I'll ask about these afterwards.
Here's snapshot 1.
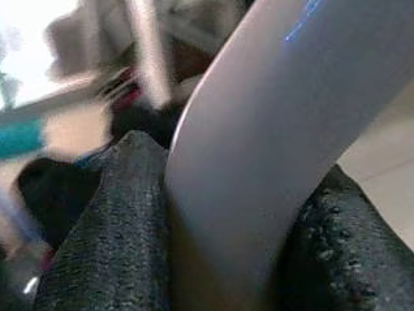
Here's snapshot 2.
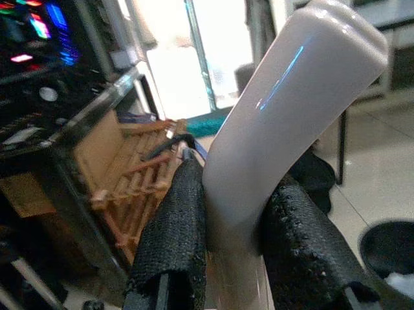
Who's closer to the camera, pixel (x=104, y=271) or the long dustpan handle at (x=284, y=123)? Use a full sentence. Of pixel (x=104, y=271) and the long dustpan handle at (x=284, y=123), nearest the camera position is the long dustpan handle at (x=284, y=123).
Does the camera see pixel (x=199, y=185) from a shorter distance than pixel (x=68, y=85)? yes
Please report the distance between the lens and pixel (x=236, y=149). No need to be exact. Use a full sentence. From where the picture was taken, pixel (x=236, y=149) is about 7 cm away.
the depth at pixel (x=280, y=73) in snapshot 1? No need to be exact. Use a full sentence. Relative to the camera, pixel (x=280, y=73) in snapshot 1 sits at a depth of 7 cm.
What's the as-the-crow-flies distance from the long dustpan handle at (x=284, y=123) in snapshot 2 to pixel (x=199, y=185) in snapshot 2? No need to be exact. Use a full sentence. Measured in 3D, the distance from the long dustpan handle at (x=284, y=123) in snapshot 2 to pixel (x=199, y=185) in snapshot 2 is 3 cm.
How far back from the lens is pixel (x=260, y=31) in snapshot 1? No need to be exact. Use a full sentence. Along the camera's viewing axis, pixel (x=260, y=31) in snapshot 1 is 7 cm out.
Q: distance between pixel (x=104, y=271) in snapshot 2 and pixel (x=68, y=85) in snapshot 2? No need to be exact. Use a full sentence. The straight-line distance between pixel (x=104, y=271) in snapshot 2 and pixel (x=68, y=85) in snapshot 2 is 69 cm.
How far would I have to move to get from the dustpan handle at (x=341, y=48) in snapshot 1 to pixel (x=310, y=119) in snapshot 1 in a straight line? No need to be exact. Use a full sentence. The dustpan handle at (x=341, y=48) in snapshot 1 and pixel (x=310, y=119) in snapshot 1 are 1 cm apart.
